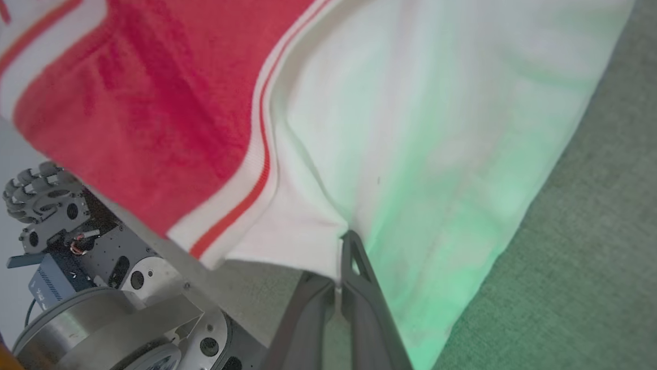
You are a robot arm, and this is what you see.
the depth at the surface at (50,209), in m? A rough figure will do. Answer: 0.32
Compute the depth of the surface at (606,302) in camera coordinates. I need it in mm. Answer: 83
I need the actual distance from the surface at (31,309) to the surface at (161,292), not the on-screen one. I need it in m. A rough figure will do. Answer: 0.19
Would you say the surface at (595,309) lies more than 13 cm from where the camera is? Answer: no
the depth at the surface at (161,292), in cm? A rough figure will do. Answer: 29
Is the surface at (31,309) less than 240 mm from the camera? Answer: no
